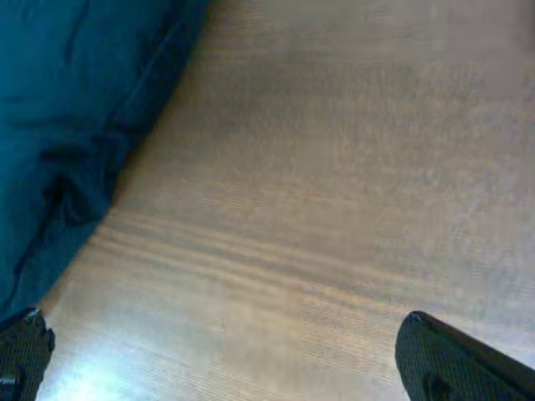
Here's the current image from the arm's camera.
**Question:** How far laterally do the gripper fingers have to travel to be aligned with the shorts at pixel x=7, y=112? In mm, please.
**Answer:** 207 to the left

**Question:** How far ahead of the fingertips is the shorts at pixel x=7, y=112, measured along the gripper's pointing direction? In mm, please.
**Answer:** 281

